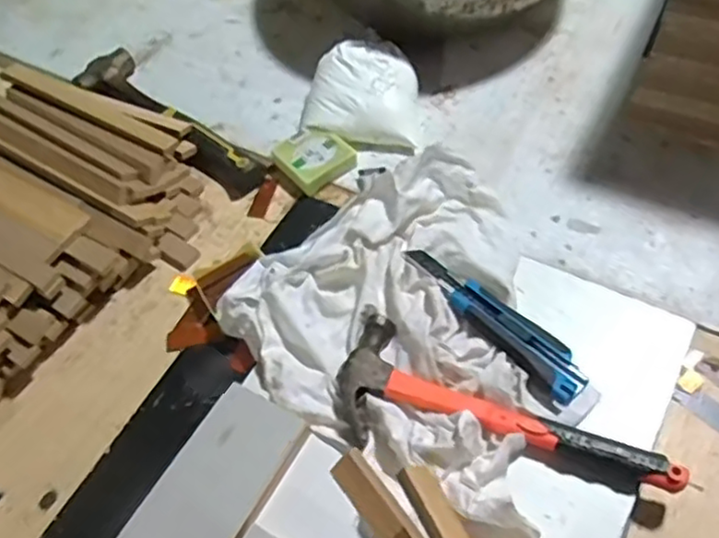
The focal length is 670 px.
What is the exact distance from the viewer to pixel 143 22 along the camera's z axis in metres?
0.854

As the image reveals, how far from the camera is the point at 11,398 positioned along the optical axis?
57.6 centimetres

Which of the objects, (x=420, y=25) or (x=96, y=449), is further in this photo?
(x=420, y=25)

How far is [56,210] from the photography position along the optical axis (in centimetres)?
61.5

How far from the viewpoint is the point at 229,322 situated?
569mm

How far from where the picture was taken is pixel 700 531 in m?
0.474

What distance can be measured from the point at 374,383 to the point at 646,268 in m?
0.274

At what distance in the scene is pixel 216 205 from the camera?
0.683 m

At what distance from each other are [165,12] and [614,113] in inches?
22.32

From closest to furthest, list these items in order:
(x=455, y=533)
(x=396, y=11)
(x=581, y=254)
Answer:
(x=455, y=533)
(x=581, y=254)
(x=396, y=11)

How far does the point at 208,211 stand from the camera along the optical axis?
0.678 m

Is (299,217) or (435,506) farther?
(299,217)

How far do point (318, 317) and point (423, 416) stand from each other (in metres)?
0.122

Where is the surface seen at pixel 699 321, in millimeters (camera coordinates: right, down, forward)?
(286, 45, 568)

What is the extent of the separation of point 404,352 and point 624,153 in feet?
1.060

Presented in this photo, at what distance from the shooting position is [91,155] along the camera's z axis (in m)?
0.651

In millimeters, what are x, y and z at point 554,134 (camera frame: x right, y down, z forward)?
(203, -140, 701)

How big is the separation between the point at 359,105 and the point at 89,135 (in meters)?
0.270

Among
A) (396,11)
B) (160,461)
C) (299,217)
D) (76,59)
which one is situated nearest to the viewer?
(160,461)

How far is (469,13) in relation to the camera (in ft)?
2.347

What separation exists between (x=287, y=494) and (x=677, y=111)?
50.8 centimetres

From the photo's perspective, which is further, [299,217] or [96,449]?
[299,217]

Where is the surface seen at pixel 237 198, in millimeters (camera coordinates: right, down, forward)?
(-124, -71, 683)
